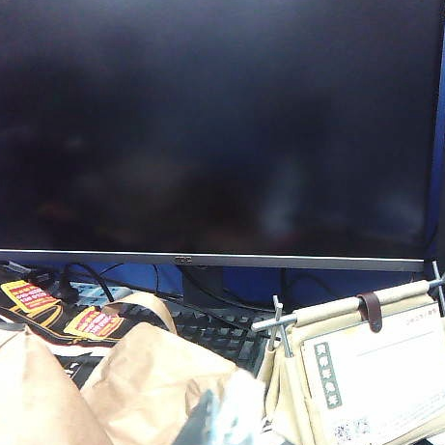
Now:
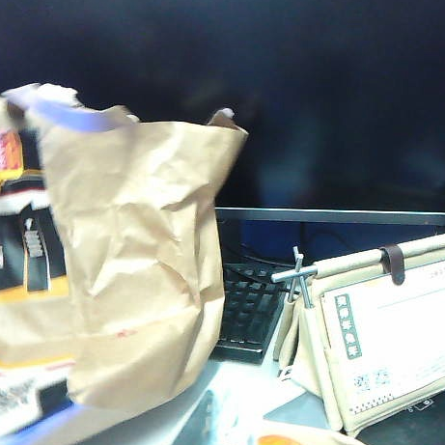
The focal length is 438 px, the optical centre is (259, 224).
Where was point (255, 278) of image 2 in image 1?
[236, 324]
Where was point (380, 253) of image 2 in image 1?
[358, 301]
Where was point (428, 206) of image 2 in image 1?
[403, 253]
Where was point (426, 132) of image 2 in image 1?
[398, 183]
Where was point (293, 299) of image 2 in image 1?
[274, 348]
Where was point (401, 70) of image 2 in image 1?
[373, 127]
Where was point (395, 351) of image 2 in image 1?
[374, 400]
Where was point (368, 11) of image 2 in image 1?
[341, 72]
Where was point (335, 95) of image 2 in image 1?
[312, 148]
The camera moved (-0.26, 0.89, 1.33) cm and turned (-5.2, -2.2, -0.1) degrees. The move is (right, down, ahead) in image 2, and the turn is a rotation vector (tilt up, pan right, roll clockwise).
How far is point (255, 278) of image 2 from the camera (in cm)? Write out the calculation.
In image 1: (236, 324)
Lens distortion: small
With the camera's turn undone = (236, 324) rotated by (5.2, 2.2, 0.1) degrees = (253, 283)
Parallax in y = 283 - 278 = 5 px, too small to triangulate
Estimated depth ≈ 58.8 cm
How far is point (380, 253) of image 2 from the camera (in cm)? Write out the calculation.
In image 1: (358, 301)
Lens distortion: small
With the camera's turn undone = (358, 301) rotated by (5.2, 2.2, 0.1) degrees = (374, 261)
Parallax in y = 261 - 253 = 8 px, too small to triangulate
Estimated depth ≈ 42.7 cm
